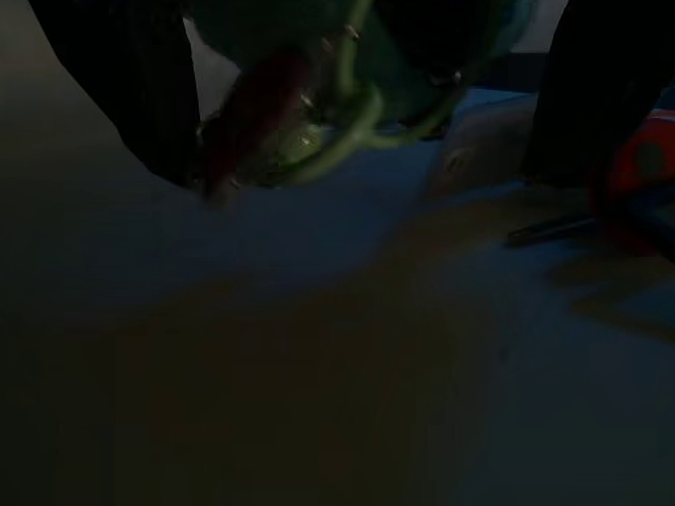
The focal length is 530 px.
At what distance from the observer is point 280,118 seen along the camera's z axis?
0.272ft

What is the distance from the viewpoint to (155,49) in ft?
0.247

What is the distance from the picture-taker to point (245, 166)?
88mm

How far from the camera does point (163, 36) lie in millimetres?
76

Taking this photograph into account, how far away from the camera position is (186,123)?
0.088m

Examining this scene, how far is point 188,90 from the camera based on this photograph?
0.086 m

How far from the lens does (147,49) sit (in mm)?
74
